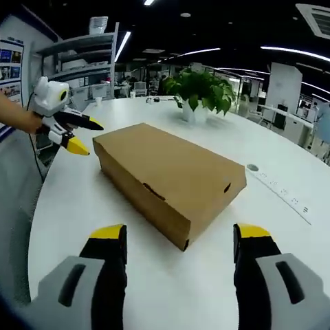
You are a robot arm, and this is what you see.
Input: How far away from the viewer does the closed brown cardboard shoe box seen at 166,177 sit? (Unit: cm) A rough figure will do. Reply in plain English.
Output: From the lens, the closed brown cardboard shoe box seen at 166,177 is about 19cm away.
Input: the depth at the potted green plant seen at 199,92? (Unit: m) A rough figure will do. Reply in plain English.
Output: Relative to the camera, the potted green plant seen at 199,92 sits at a depth of 0.59m.
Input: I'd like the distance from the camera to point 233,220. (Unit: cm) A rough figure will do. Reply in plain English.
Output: Point 233,220 is at a depth of 23cm.
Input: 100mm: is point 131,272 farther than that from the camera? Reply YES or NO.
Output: YES.
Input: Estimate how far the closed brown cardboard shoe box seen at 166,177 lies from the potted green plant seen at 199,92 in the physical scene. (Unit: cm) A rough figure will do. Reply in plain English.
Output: The real-world distance between the potted green plant seen at 199,92 and the closed brown cardboard shoe box seen at 166,177 is approximately 55cm.
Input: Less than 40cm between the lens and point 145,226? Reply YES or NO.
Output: YES.
